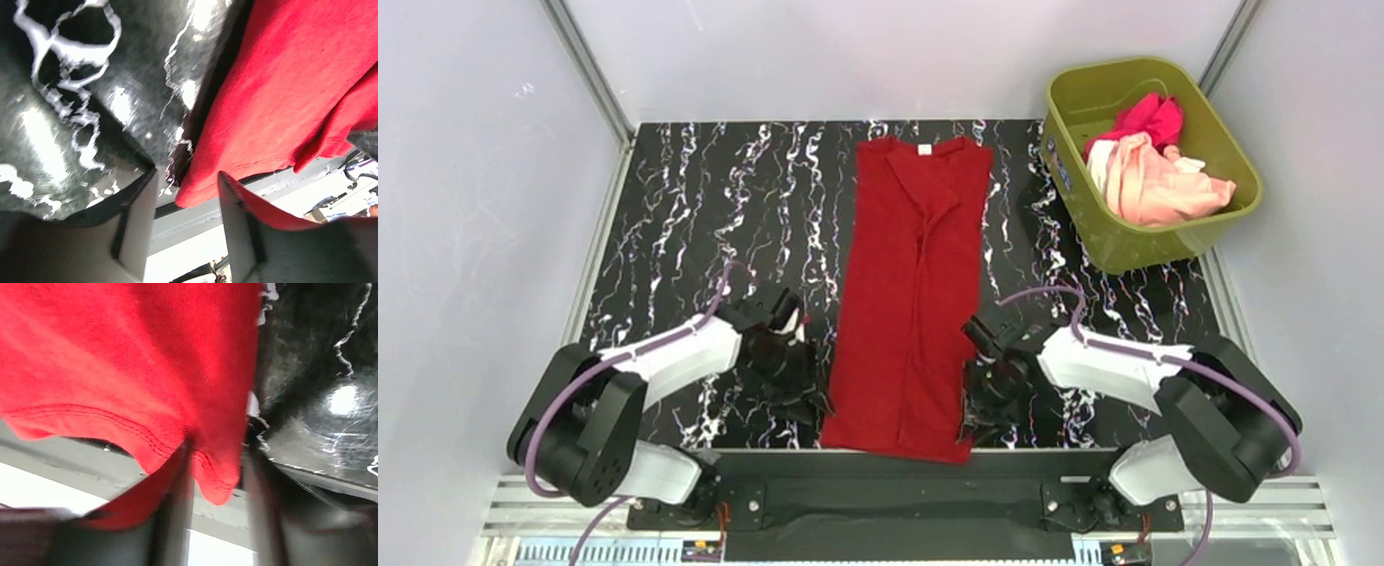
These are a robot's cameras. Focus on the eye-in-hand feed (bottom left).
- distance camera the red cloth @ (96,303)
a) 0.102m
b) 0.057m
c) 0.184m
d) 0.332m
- a) 0.102m
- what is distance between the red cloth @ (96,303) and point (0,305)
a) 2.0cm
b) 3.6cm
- b) 3.6cm
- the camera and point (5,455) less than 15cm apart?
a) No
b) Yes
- a) No
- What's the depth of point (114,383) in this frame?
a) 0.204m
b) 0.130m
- b) 0.130m
